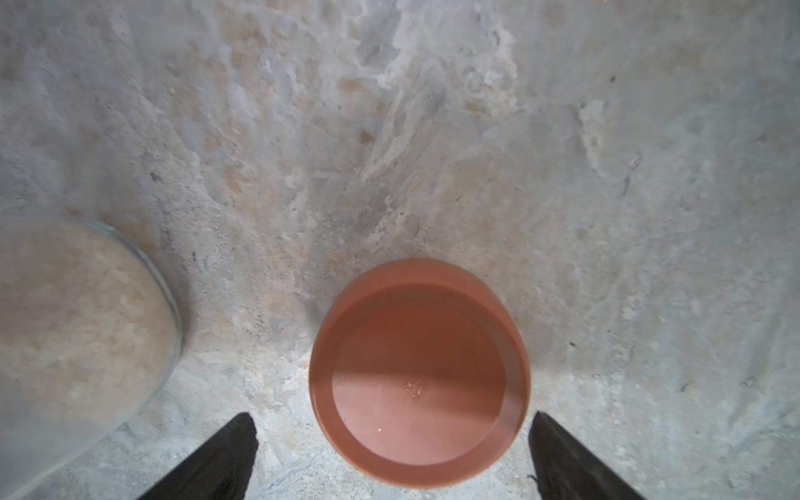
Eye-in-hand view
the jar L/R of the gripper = left
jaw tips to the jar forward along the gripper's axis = 0.01 meters
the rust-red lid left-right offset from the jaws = right 0.01 meters
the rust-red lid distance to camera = 0.09 meters
